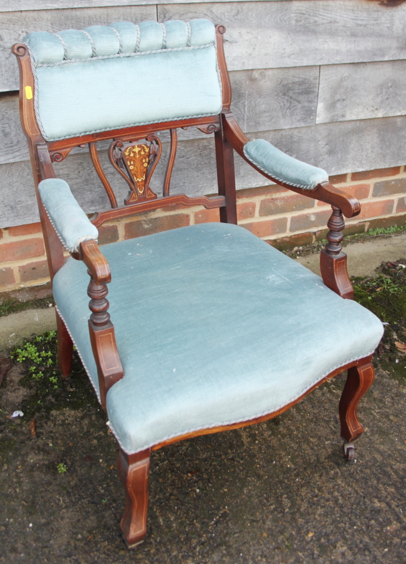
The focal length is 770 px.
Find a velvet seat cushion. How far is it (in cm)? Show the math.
Location: (211, 330)
Endpoints: (71, 333), (380, 328)
Apparent span = √((380 − 71)² + (333 − 328)²) = 309 px
Physical span ≈ 57.3 cm
Distance = focal length × physical span ÷ apparent span = 770 × 57.3 ÷ 309 = 142.8 cm
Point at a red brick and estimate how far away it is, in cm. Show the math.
Location: (154, 225)
Endpoints: (124, 230), (189, 218)
Apparent span = √((189 − 124)² + (230 − 218)²) = 66 px
Physical span ≈ 18.6 cm
Distance = focal length × physical span ÷ apparent span = 770 × 18.6 ÷ 66 = 217.0 cm
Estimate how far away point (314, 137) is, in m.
2.181
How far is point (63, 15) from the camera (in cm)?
173.3
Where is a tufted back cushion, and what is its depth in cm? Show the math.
Location: (123, 75)
Endpoints: (35, 86), (216, 64)
Apparent span = √((216 − 35)² + (86 − 64)²) = 182 px
Physical span ≈ 37.6 cm
Distance = focal length × physical span ÷ apparent span = 770 × 37.6 ÷ 182 = 159.1 cm
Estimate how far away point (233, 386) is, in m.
1.323
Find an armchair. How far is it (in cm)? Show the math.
Location: (181, 281)
Endpoints: (91, 27), (252, 423)
Apparent span = √((252 − 91)² + (423 − 27)²) = 427 px
Physical span ≈ 83.8 cm
Distance = focal length × physical span ÷ apparent span = 770 × 83.8 ÷ 427 = 151.1 cm
